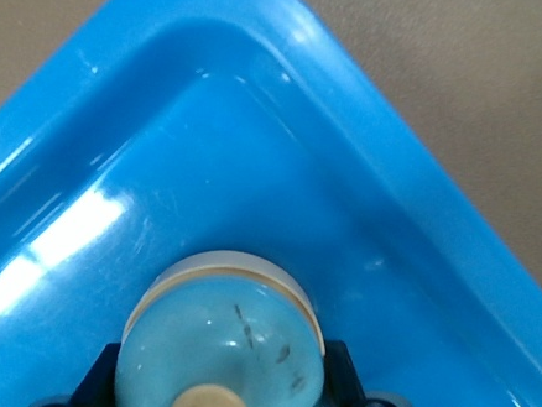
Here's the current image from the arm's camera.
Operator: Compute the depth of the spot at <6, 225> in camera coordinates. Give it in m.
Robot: 0.142
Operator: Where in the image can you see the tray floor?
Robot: <229, 149>
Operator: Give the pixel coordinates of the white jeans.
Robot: No white jeans in view
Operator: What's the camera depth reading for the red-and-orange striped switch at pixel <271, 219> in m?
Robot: No red-and-orange striped switch in this image
